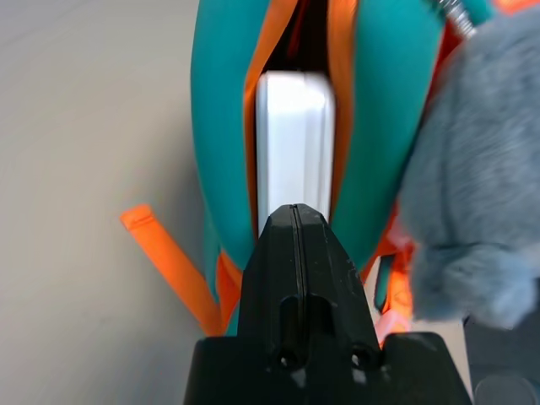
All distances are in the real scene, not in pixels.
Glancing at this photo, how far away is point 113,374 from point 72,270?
3.45 inches

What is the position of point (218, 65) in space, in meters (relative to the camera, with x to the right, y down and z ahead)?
(-0.018, -0.046, 0.107)

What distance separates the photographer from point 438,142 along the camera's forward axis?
99mm

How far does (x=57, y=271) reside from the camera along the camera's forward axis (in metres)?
0.254

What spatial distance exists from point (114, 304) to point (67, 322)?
3.2 cm

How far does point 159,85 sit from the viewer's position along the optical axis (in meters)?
0.431

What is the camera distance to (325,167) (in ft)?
0.385

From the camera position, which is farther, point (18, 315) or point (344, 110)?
point (18, 315)

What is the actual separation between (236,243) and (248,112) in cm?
4.9

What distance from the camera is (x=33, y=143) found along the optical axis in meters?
0.324

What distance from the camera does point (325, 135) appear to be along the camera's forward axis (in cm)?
11.4

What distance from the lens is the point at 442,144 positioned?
0.321 feet

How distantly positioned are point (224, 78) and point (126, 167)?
261 millimetres

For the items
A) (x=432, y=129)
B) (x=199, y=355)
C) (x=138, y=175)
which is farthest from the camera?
(x=138, y=175)

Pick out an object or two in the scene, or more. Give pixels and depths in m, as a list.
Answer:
- pencil case [294, 143]: 0.114 m

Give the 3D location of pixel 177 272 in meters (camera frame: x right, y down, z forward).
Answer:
(-0.079, 0.056, 0.277)

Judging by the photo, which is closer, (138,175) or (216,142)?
(216,142)

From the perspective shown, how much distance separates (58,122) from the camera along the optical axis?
1.144 ft
